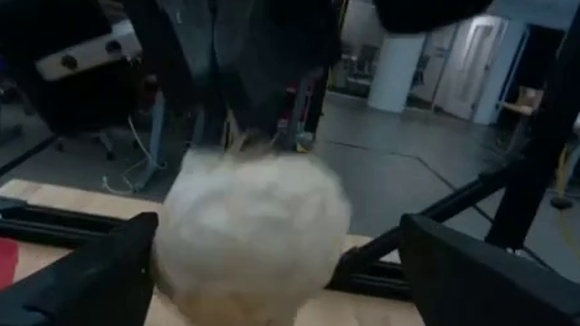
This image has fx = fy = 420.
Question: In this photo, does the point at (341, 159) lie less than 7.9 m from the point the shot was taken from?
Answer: Yes

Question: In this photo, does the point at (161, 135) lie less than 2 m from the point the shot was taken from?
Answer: No

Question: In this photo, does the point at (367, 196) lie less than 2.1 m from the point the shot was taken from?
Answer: No

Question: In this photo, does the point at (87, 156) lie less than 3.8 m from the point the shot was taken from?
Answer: Yes

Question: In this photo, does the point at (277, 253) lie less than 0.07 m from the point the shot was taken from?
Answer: No

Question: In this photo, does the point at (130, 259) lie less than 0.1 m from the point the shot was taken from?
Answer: Yes

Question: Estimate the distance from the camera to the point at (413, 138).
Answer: About 5.30 m

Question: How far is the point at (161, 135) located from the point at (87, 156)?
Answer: About 0.56 m

